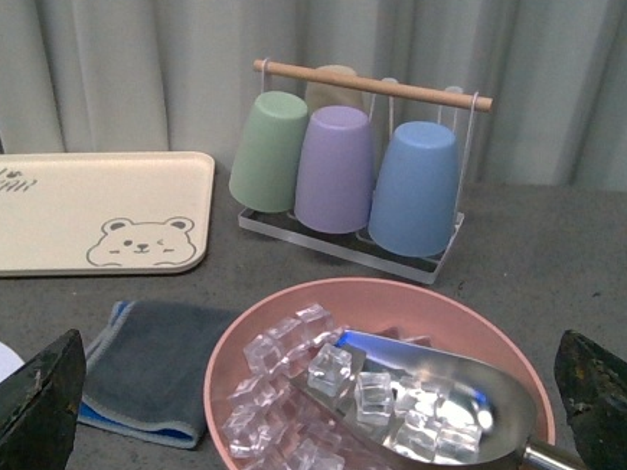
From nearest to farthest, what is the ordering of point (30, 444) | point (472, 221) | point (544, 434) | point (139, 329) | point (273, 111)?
point (30, 444), point (544, 434), point (139, 329), point (273, 111), point (472, 221)

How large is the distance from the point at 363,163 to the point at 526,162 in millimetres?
359

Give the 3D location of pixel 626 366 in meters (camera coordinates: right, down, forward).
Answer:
(0.048, 0.020, 0.093)

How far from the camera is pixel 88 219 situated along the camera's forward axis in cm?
65.9

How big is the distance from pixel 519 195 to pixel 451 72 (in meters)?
0.18

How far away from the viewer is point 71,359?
0.298 ft

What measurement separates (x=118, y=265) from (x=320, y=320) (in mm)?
273

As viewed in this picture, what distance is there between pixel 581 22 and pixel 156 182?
55.5 centimetres

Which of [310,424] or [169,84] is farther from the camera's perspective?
[169,84]

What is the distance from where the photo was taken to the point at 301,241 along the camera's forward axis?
0.64 meters

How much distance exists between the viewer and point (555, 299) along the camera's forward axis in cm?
58.7

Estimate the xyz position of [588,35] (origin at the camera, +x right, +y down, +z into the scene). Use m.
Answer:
(0.323, -0.236, 0.695)

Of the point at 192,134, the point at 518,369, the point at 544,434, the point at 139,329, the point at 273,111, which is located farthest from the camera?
the point at 192,134

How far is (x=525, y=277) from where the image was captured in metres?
0.61

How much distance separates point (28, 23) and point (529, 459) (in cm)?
69.6

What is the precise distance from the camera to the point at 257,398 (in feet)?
1.25

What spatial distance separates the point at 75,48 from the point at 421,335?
0.56 metres

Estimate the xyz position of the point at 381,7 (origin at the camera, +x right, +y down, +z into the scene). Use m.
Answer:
(0.079, -0.268, 0.677)

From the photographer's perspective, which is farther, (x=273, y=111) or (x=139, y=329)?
(x=273, y=111)

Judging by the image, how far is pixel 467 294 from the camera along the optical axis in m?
0.59

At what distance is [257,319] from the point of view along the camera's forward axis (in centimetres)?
39.8

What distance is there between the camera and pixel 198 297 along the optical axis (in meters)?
0.56

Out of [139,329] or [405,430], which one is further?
[139,329]
